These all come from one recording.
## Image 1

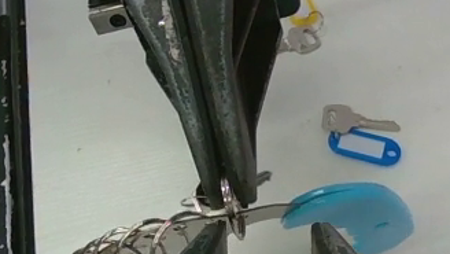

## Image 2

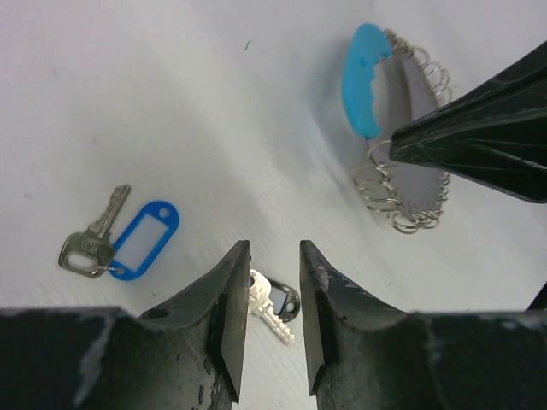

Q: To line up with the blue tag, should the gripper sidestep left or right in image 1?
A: Right
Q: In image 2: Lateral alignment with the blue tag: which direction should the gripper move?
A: Left
